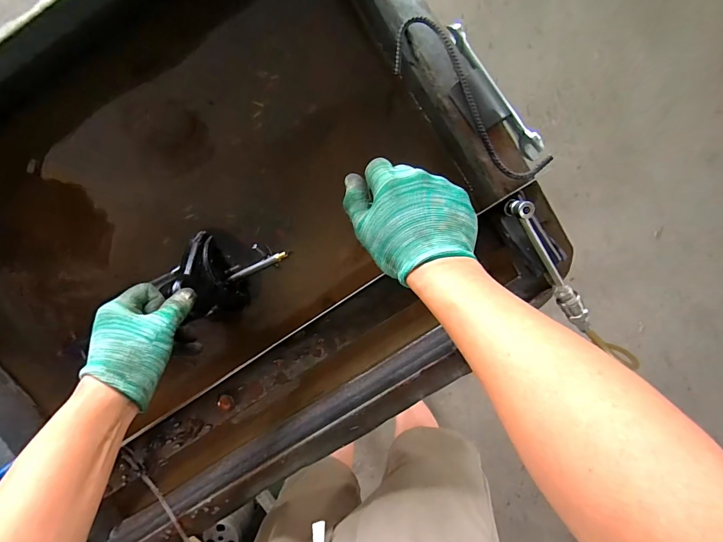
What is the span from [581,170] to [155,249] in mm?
1196

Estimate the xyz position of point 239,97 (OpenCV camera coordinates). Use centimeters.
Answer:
(-18.4, -26.1, 54.7)

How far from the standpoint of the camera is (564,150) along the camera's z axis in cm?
102.5

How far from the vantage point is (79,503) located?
0.29 meters

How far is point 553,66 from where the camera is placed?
1.06 metres

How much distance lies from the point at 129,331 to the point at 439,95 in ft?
1.31

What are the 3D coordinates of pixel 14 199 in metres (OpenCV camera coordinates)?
(-0.590, -0.121, 0.617)

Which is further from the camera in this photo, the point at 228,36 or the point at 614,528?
the point at 228,36

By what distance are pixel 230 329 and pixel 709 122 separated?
4.734 ft

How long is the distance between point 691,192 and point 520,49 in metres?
0.69

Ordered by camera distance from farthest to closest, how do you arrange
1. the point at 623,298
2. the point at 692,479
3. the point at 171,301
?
1. the point at 623,298
2. the point at 171,301
3. the point at 692,479

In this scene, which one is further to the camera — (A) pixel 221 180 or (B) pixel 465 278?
(A) pixel 221 180

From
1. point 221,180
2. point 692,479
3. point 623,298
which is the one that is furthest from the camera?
point 623,298

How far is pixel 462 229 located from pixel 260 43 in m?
0.41

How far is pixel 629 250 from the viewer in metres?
1.15

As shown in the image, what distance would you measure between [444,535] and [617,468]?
357 millimetres

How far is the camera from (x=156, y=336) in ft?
1.18

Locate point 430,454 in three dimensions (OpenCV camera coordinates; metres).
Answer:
(0.114, 0.301, 0.595)

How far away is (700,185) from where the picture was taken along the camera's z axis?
1.11 meters

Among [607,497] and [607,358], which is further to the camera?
[607,358]

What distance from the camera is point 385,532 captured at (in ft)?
1.41

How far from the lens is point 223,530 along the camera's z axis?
1.15 m

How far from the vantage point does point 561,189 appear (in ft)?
3.49
